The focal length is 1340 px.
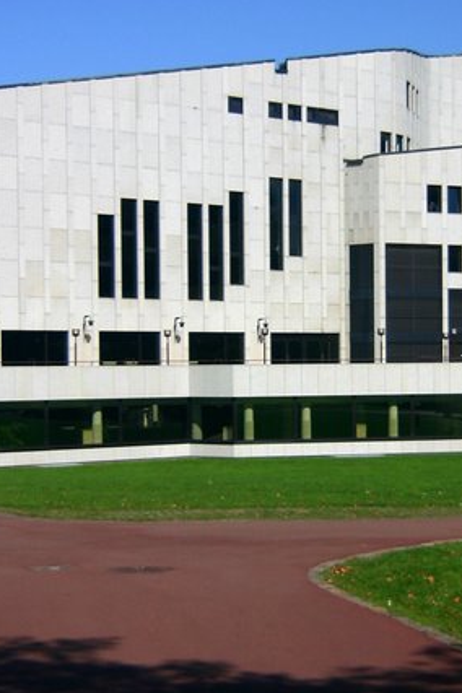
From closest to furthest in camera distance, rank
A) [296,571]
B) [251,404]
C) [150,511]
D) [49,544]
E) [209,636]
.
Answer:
[209,636] → [296,571] → [49,544] → [150,511] → [251,404]

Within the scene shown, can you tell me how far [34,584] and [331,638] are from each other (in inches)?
269

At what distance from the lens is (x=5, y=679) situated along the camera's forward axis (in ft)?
52.2

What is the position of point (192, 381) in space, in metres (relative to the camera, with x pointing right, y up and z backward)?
(-1.75, -1.61, -62.24)

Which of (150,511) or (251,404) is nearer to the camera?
(150,511)

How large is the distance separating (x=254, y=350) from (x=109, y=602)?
47.5 metres

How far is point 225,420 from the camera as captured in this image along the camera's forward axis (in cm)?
6192

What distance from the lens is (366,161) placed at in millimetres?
70058

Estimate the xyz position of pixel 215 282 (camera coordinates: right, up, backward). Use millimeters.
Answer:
(-769, 3245, -67729)

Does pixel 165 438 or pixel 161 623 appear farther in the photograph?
pixel 165 438

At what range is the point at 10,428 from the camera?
2287 inches

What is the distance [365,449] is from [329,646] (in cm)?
4514

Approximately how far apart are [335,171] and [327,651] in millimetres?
55500

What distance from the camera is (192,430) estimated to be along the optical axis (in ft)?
205

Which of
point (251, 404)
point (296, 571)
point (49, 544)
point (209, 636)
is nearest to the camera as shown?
point (209, 636)

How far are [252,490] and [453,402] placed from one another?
2549 centimetres

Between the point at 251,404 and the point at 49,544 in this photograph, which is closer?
the point at 49,544

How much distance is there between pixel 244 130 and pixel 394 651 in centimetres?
5313

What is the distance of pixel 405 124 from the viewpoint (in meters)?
76.6

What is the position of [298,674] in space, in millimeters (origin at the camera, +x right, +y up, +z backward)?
(808, -3898, -16075)

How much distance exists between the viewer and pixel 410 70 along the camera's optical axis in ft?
253

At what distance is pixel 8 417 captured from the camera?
58.1 m

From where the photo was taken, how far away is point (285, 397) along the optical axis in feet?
202
